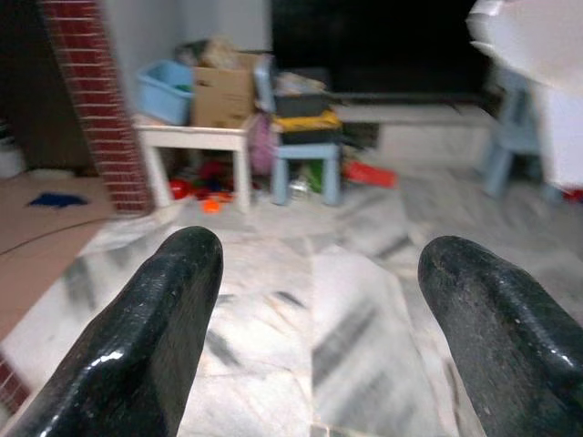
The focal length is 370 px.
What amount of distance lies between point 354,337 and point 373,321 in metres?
0.091

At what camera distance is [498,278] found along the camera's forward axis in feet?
0.239

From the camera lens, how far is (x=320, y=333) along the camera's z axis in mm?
1143

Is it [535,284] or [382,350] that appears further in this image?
[382,350]

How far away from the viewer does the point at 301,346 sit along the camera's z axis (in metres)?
1.105

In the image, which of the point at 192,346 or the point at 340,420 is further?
the point at 340,420

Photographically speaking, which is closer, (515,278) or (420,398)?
(515,278)

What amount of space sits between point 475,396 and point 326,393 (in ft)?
3.320

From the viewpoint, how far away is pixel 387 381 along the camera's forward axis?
1017 mm

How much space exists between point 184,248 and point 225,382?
1.039 metres

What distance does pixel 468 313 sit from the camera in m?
0.078

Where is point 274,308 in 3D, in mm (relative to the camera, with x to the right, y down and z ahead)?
(-52, 299, 1225)

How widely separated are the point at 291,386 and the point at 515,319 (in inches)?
41.03

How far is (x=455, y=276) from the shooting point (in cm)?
8.2

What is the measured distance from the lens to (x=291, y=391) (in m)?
0.995

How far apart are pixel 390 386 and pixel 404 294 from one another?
35.7cm

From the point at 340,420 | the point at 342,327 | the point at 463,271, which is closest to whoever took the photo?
the point at 463,271

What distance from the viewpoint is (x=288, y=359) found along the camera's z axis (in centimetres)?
107.1

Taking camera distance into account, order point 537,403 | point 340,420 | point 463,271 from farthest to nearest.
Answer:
point 340,420 → point 463,271 → point 537,403

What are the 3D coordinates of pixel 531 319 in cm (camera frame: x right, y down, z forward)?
(4.1, 1.7, 6.2)

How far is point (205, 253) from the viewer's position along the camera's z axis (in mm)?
87

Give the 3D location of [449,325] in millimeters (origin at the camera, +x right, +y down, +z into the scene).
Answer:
(38, 26, 88)

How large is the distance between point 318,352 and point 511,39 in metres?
0.969
